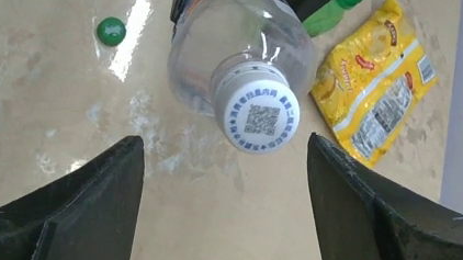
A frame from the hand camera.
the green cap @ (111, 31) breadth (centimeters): 2.9
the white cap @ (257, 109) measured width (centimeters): 2.9
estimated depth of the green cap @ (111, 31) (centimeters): 46.2
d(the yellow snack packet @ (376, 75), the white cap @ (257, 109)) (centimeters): 52.5
